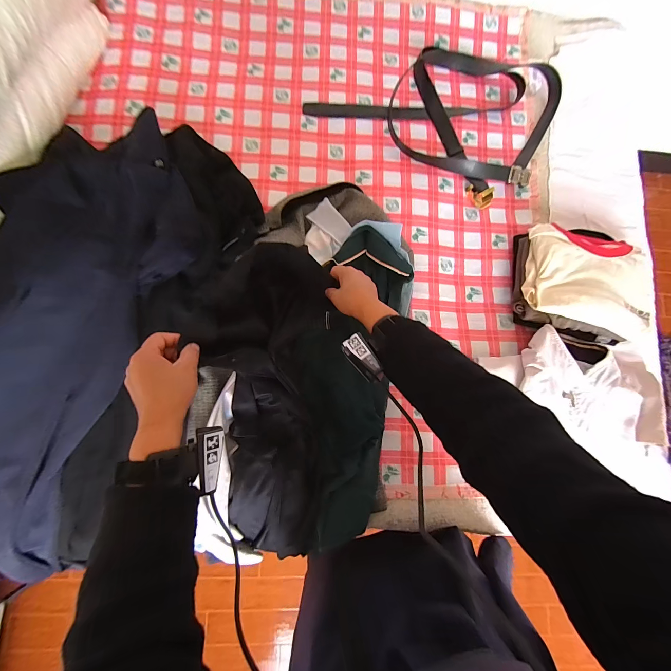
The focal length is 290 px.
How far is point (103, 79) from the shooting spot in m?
0.65

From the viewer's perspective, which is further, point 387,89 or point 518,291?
point 387,89

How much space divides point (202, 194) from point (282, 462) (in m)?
0.53

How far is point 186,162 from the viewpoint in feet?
1.89

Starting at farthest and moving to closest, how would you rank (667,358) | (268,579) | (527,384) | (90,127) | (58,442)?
(667,358) > (268,579) > (90,127) > (527,384) > (58,442)

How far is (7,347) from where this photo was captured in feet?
1.40

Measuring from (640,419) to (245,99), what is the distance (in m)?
1.10

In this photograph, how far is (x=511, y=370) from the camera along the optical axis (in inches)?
23.12

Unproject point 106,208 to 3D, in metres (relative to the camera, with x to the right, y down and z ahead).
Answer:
(-0.396, -0.220, 0.502)

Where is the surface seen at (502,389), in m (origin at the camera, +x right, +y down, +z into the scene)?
(0.171, 0.055, 0.298)

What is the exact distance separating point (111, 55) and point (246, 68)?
0.979 feet

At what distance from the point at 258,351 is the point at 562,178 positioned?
34.39 inches

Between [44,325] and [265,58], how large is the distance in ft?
2.48

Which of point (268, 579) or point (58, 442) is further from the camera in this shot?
point (268, 579)

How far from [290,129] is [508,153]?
21.12 inches

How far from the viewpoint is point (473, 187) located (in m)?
0.69

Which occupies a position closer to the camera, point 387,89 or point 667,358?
point 387,89

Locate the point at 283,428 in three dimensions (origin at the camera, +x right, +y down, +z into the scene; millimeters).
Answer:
(-94, 169, 524)

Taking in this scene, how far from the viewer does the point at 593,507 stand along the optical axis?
0.20 meters

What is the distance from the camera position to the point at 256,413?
1.748ft

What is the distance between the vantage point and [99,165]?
1.708 feet

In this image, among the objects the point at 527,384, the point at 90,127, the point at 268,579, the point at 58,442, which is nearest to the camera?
the point at 58,442

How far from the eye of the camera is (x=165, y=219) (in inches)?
21.08
